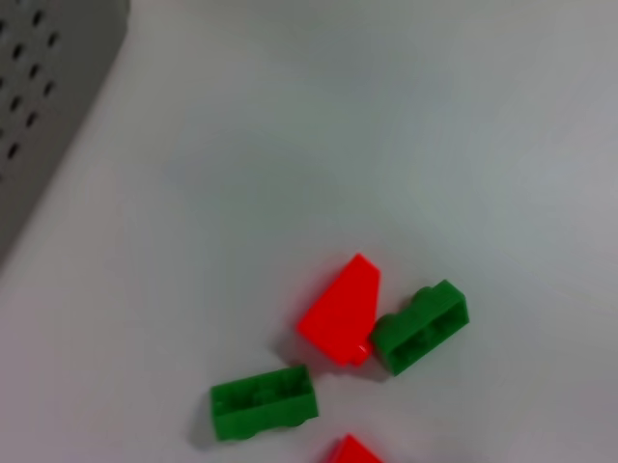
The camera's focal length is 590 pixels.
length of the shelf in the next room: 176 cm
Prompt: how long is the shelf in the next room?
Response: the shelf in the next room is 176 cm long.

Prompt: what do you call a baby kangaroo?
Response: a joey

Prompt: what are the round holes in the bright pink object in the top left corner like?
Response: it's grey, not pink, with small dark holes

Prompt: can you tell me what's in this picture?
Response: a few toy building bricks are lying on a pale surface, with part of a grey thing full of holes in the upper left corner.

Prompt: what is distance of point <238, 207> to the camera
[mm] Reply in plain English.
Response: That's 201 mm.

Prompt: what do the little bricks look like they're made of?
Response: they look like they're made of plastic.

